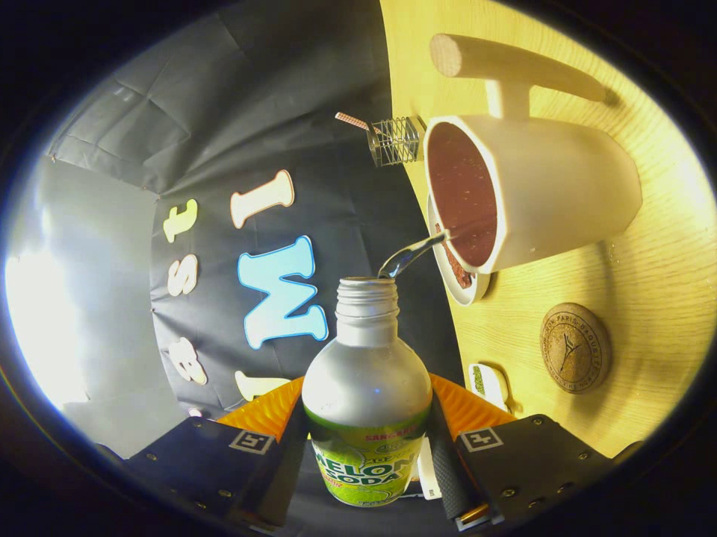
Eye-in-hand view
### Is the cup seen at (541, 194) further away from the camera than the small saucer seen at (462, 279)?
No

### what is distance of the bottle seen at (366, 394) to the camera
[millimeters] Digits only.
85

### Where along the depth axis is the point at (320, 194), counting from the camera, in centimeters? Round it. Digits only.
71

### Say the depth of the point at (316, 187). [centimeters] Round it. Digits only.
72

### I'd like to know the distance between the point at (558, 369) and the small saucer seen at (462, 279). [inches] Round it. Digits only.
8

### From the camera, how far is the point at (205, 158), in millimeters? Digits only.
791

